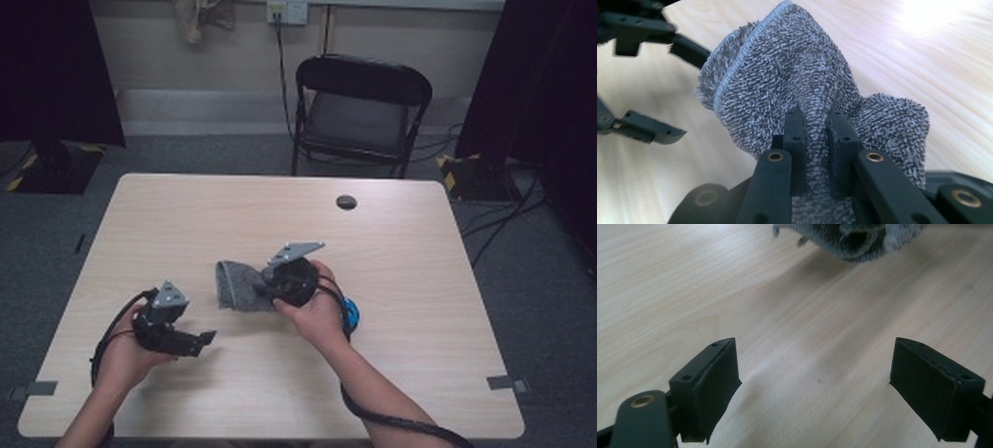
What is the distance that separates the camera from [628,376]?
124 mm

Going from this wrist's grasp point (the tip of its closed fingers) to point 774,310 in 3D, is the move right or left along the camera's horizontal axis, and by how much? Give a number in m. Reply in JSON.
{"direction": "left", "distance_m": 0.025}

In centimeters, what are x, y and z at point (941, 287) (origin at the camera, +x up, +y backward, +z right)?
(4.0, -16.3, 11.8)

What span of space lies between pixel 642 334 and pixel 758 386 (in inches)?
3.47

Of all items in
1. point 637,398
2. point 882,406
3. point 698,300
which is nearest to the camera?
point 637,398

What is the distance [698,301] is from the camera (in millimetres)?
149

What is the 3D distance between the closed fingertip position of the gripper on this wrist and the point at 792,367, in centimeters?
2.4

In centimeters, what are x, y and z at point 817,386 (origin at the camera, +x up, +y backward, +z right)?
(-3.1, -12.6, 1.3)

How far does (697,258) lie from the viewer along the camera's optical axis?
16.7cm

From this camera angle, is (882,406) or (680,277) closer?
(882,406)

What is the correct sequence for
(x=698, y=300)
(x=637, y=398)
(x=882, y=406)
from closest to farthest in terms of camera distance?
(x=637, y=398), (x=882, y=406), (x=698, y=300)

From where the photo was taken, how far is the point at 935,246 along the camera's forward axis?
0.601ft

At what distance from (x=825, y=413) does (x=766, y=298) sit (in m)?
0.090

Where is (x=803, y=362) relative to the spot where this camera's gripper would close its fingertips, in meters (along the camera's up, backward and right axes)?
(-0.010, -0.018, -0.005)

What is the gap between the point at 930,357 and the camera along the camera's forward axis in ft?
0.236

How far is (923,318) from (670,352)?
179 mm

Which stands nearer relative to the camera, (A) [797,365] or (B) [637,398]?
(B) [637,398]

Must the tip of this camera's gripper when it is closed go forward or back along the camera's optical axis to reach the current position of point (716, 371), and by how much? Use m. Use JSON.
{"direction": "back", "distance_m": 0.038}

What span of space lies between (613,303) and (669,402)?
5.22 inches

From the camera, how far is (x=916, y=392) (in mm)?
76

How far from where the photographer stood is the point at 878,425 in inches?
4.62

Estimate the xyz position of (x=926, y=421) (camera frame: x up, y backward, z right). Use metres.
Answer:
(-0.030, -0.072, 0.047)

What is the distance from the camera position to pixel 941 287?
0.533 feet

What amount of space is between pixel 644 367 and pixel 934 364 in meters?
0.154

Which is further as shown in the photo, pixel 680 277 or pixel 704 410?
pixel 680 277

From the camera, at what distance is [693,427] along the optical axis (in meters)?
0.064
